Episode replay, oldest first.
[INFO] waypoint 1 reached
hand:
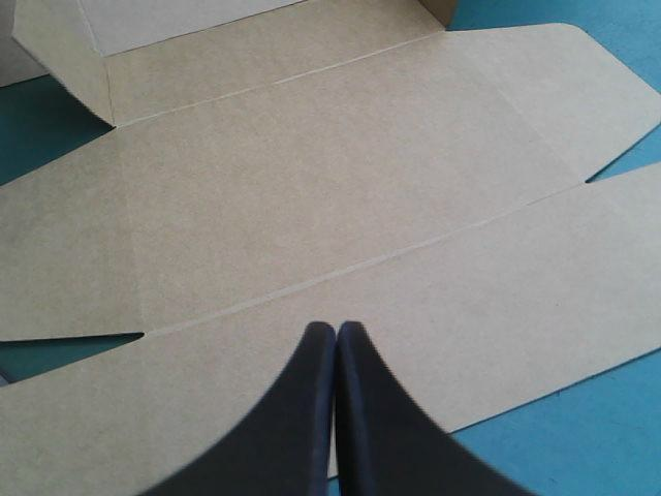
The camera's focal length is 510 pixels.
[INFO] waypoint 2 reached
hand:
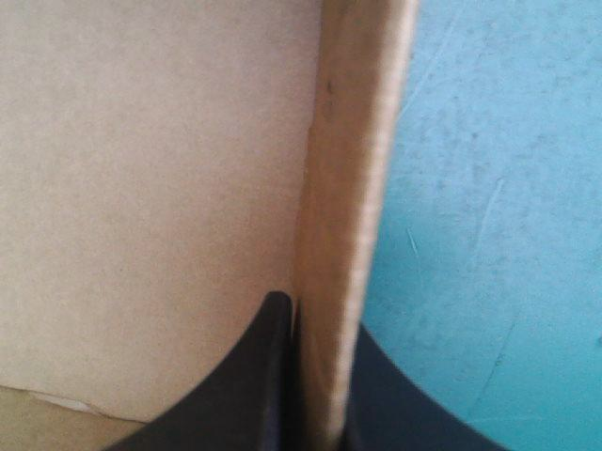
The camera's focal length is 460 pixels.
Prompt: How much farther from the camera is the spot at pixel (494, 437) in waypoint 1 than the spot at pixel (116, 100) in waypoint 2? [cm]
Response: 8.3

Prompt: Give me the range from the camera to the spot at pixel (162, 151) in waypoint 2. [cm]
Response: 15.6

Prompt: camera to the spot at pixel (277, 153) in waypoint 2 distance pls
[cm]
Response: 15.4

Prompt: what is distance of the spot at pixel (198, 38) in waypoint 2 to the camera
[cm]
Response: 15.0

